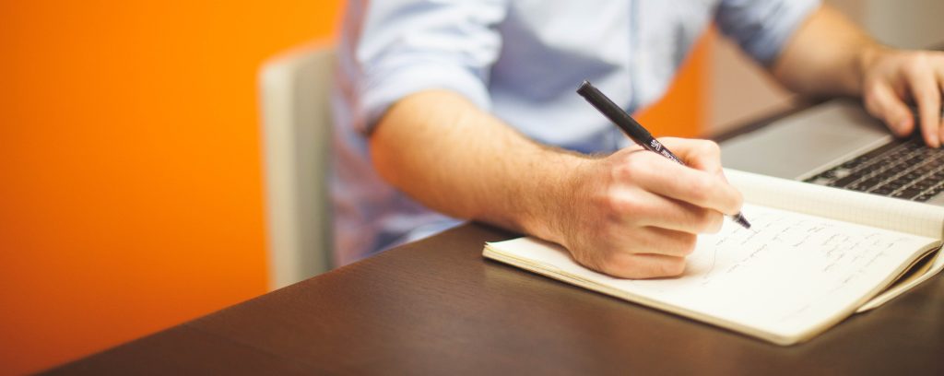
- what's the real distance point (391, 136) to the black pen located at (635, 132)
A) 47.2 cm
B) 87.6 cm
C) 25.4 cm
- C) 25.4 cm
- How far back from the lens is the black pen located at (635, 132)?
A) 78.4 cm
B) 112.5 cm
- A) 78.4 cm
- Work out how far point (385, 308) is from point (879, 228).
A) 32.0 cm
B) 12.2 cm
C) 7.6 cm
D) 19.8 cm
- A) 32.0 cm
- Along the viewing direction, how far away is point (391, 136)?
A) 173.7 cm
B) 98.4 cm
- B) 98.4 cm
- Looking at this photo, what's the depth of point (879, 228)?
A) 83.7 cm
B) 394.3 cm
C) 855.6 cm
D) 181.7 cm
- A) 83.7 cm
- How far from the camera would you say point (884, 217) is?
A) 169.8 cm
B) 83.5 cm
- B) 83.5 cm
